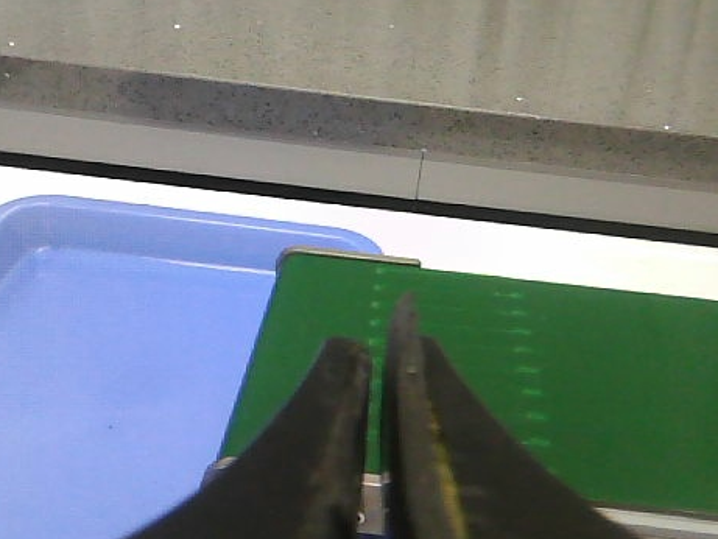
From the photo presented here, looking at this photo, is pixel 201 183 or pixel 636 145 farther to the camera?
pixel 201 183

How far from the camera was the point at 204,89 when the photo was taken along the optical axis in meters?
0.57

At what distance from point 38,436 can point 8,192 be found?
25.5cm

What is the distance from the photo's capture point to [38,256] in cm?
51.9

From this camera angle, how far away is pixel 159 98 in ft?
1.89

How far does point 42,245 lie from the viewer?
1.720ft

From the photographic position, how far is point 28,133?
0.61 metres

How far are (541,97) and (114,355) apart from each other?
0.37 meters

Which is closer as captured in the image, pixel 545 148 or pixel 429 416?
pixel 429 416

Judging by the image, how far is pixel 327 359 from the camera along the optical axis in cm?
10.4

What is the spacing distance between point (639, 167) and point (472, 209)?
13.1 cm

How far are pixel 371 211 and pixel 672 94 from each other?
273 mm

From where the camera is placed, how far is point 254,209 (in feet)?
1.95

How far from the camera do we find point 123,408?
0.42m

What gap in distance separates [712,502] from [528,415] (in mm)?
78

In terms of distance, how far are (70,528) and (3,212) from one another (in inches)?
9.36

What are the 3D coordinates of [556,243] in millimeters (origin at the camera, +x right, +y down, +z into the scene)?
(153, -20, 586)

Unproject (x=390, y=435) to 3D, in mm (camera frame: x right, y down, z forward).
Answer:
(4, 22, 102)

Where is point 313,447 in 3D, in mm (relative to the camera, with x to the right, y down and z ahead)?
(-5, 18, 81)

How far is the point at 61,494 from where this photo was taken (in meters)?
0.37

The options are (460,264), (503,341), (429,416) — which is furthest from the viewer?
(460,264)

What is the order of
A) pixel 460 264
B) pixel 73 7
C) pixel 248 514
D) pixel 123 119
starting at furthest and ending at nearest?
pixel 73 7 > pixel 123 119 > pixel 460 264 > pixel 248 514

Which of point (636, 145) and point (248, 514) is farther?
point (636, 145)
